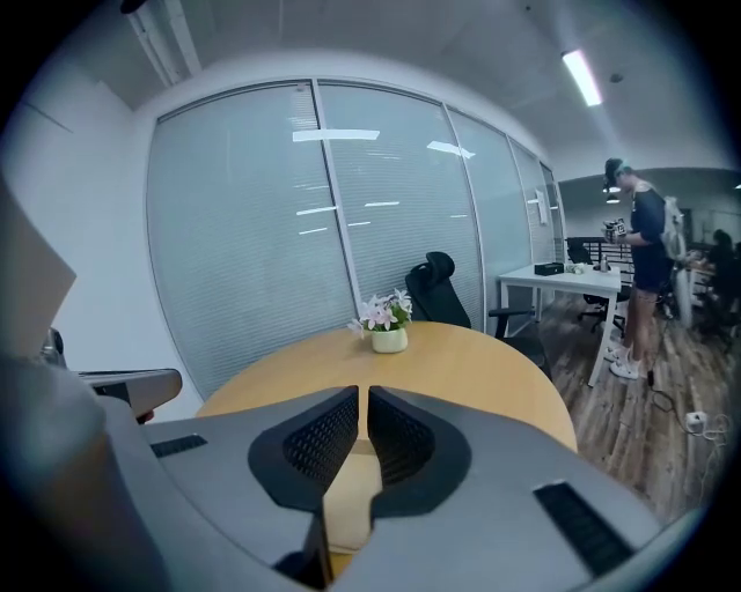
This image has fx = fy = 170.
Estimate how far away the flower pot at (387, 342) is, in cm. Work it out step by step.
True size ≈ 11.7 cm
Edge pixels: (372, 343), (406, 339)
Apparent size = √((406 − 372)² + (343 − 339)²) = 34 px
Depth = focal length × true size / apparent size = 170 × 11.7 / 34 = 58.5 cm
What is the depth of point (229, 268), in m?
0.718
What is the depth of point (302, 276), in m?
0.851
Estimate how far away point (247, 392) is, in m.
0.455
